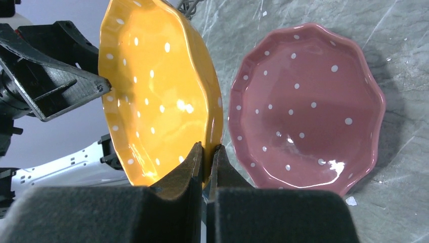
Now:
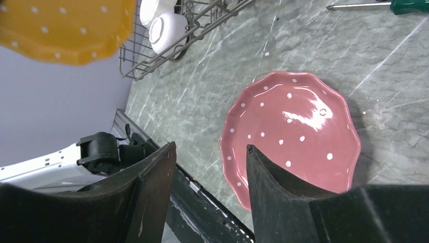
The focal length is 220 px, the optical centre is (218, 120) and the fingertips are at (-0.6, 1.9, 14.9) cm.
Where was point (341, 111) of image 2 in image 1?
[357, 63]
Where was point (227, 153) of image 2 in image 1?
[236, 132]
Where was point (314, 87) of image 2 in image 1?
[321, 39]
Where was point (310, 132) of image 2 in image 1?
[322, 96]
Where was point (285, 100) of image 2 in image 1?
[289, 63]
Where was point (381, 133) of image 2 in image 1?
[413, 81]
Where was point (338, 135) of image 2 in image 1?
[356, 94]
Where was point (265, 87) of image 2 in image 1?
[266, 52]
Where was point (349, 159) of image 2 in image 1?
[372, 121]
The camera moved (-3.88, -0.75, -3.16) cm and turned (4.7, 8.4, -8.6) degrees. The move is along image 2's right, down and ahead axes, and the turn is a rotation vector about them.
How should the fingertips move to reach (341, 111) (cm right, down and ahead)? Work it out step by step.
Match in image 1: (357, 63)
Lens distortion: small
With the camera's turn undone = (357, 63) rotated by (-4.7, -8.4, 8.6) degrees = (319, 103)
Parallax in x = 319 - 341 = -22 px
Pixels from centre = 319 - 218 = 101 px
Depth = (focal length × move right - pixels from centre × move ahead) / parallax = (220 × (-3.88) - 101 × (-3.16)) / (-22) = (-853.6 - (-319.16)) / (-22) = -534.44 / (-22) = 24.3 cm
Right of the camera = (x - centre x) × depth / focal length = (341 - 218) × 24.3 / 220 = 13.6 cm
Down from the camera = (y - centre y) × depth / focal length = (111 - 120) × 24.3 / 220 = -1.0 cm
From the fingertips = (right, down, depth) - fingertips = (13.6, -1.0, 24.3) - (-0.6, 1.9, 14.9) = (14.2, -2.9, 9.4) cm
Is that point where the fingertips would close? no
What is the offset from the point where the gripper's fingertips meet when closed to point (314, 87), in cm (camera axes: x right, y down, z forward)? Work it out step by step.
Match in image 1: (321, 39)
Lens distortion: small
With the camera's turn undone = (321, 39) rotated by (-4.7, -8.4, 8.6) degrees = (291, 75)
Parallax in x = 291 - 314 = -23 px
Pixels from centre = 291 - 218 = 73 px
Depth = (focal length × move right - pixels from centre × move ahead) / parallax = (220 × (-3.88) - 73 × (-3.16)) / (-23) = (-853.6 - (-230.68)) / (-23) = -622.92 / (-23) = 27.1 cm
Right of the camera = (x - centre x) × depth / focal length = (314 - 218) × 27.1 / 220 = 11.8 cm
Down from the camera = (y - centre y) × depth / focal length = (87 - 120) × 27.1 / 220 = -4.1 cm
From the fingertips = (right, down, depth) - fingertips = (11.8, -4.1, 27.1) - (-0.6, 1.9, 14.9) = (12.4, -6.0, 12.2) cm
Is that point where the fingertips would close? no
